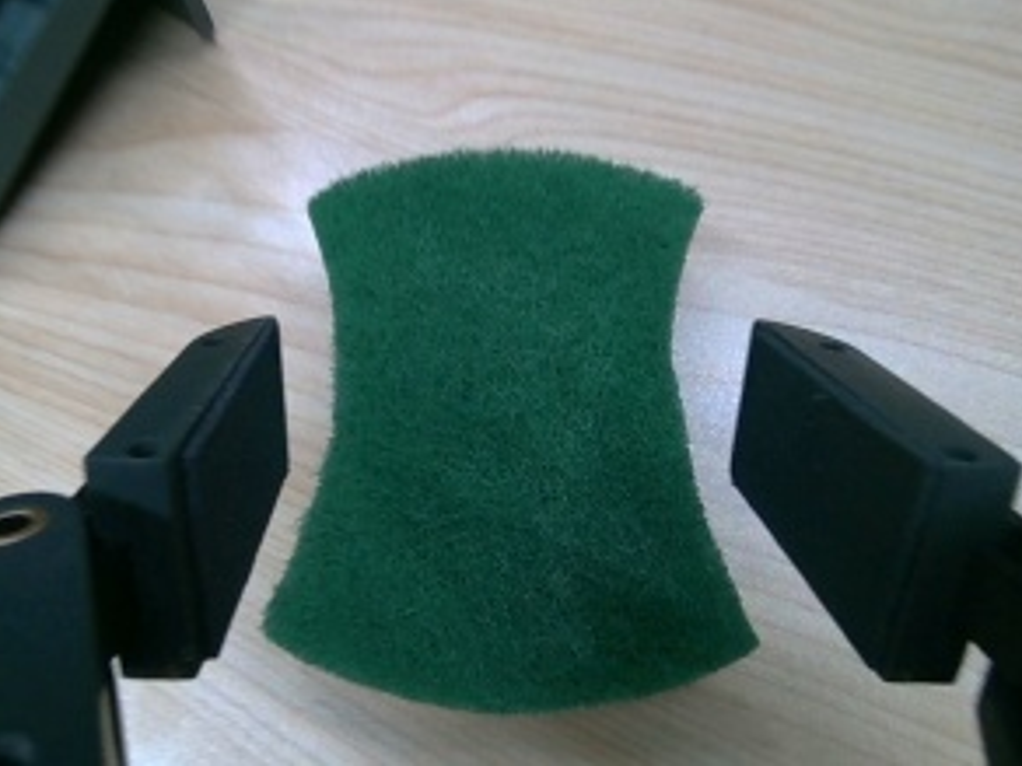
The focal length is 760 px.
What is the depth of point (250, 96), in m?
0.193
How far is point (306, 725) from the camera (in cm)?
13.9
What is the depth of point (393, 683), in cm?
11.5
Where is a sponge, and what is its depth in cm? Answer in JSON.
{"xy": [505, 585], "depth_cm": 11.6}
